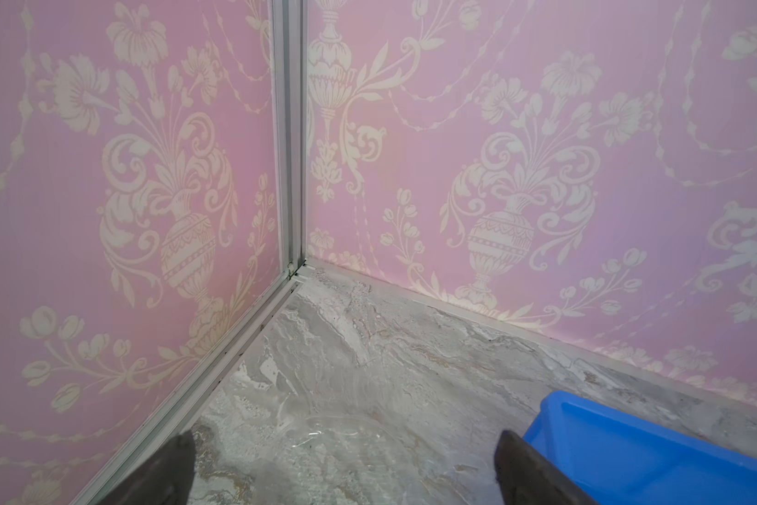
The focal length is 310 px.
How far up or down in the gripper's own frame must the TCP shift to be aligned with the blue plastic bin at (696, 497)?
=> down 0.195 metres
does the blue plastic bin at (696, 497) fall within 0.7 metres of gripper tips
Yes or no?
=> yes
